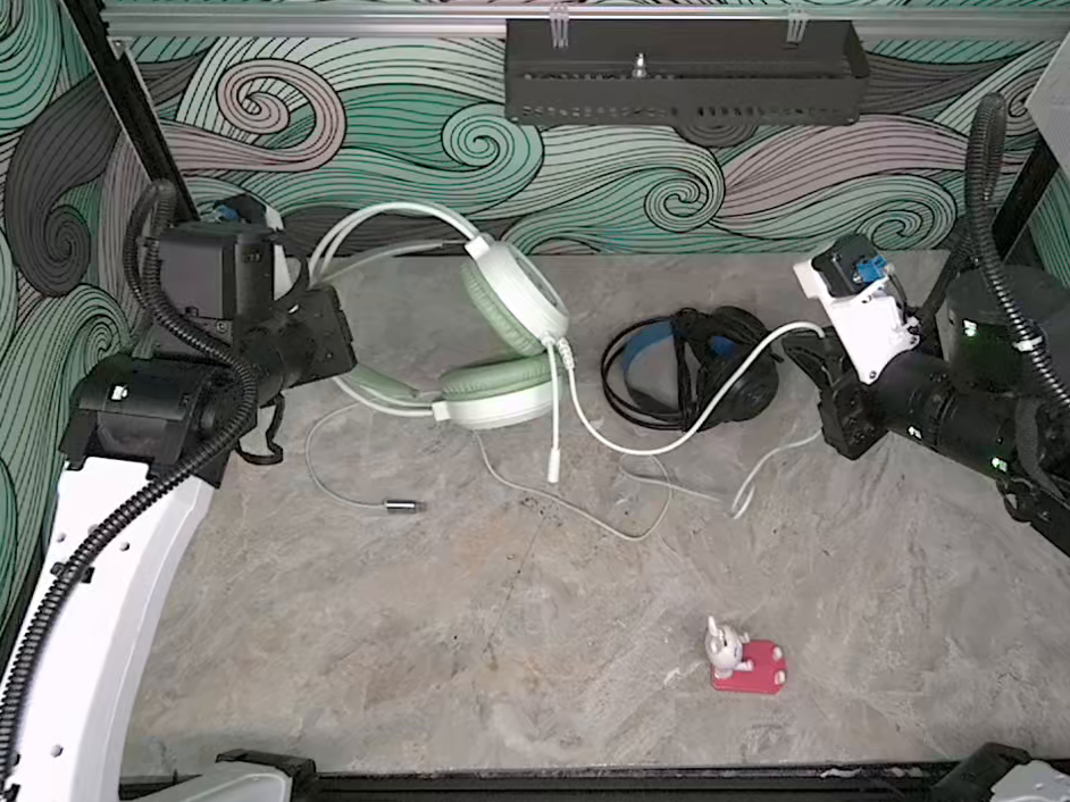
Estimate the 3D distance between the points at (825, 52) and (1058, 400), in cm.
68.9
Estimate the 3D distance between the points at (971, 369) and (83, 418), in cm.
48.6
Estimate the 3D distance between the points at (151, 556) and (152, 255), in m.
0.18
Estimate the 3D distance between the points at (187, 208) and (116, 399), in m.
0.84
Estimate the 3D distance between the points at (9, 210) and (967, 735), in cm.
110.9
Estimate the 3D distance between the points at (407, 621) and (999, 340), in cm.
67.4
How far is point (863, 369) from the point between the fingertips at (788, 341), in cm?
10.6
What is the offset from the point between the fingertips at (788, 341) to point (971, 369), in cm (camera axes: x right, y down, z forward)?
5.1, 1.3, -18.4
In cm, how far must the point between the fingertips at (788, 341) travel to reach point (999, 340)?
21.3
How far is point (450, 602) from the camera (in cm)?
90.2
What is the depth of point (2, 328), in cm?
84.2
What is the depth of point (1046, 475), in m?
0.44
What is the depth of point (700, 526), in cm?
96.5
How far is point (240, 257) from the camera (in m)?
0.51
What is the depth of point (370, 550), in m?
0.94
